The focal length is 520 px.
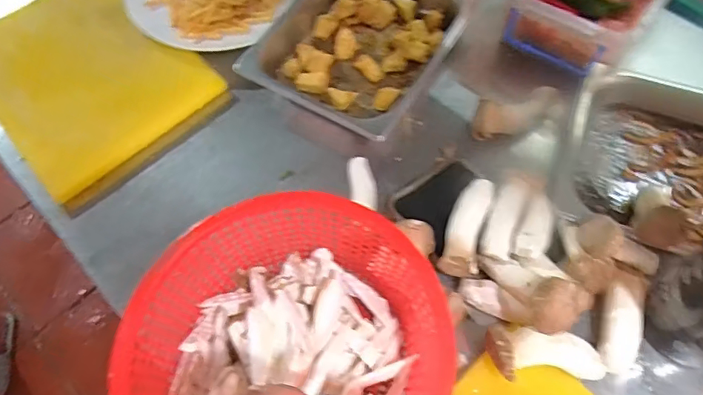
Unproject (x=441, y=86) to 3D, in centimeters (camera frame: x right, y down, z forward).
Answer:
(14.2, -17.6, 80.8)

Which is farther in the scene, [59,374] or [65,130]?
[59,374]

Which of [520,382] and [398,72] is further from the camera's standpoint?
[398,72]

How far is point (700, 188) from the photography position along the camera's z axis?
0.675 metres

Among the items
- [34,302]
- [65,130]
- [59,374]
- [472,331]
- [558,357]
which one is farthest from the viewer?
[34,302]

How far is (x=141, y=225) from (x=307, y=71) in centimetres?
34.1

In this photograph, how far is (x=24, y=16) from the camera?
942mm

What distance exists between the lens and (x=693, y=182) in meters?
0.680

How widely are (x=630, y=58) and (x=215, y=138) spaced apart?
0.729 metres

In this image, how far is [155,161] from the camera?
799 mm

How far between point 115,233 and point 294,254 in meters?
0.255

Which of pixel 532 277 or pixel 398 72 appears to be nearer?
pixel 532 277

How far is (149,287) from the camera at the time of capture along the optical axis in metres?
0.581

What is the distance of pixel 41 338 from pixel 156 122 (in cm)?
97.3

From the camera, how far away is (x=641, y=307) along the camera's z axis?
0.604m

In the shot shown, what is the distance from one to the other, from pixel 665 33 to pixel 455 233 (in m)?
0.556

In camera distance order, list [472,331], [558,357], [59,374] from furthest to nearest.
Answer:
[59,374], [472,331], [558,357]

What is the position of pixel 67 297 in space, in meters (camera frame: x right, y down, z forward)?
(-0.811, 0.285, 1.519)

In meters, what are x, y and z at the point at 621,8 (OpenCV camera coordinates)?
(0.388, -0.272, 0.720)

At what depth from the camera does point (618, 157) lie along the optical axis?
2.358ft

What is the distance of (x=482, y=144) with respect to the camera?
30.09 inches

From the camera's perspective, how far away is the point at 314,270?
66.6 cm

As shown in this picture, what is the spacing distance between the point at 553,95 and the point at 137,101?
66.9cm
